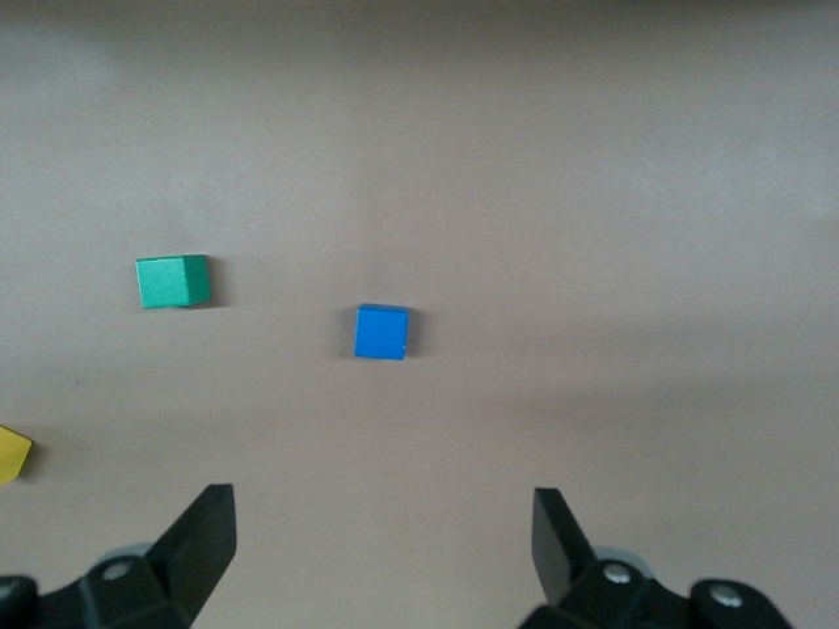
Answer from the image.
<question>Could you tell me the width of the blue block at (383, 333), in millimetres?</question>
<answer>~52 millimetres</answer>
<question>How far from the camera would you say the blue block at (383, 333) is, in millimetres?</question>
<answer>~502 millimetres</answer>
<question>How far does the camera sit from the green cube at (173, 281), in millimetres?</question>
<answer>~500 millimetres</answer>
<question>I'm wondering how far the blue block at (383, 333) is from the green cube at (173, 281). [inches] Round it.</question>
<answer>~8 inches</answer>
